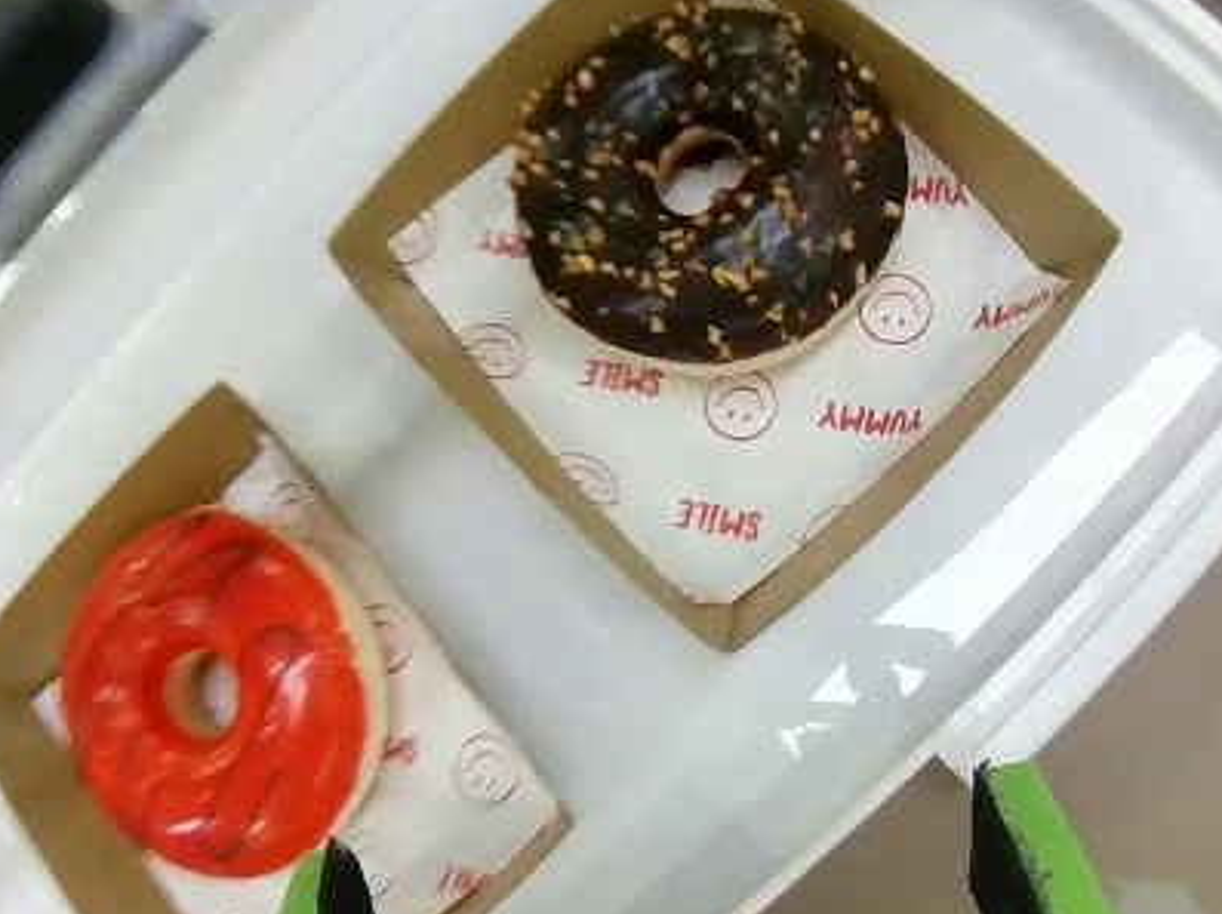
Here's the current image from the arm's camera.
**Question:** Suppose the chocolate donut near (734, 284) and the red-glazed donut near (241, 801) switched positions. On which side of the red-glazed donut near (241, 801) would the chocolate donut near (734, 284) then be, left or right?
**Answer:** Left

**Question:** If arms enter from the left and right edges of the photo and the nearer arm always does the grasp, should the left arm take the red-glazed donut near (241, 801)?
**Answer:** Yes

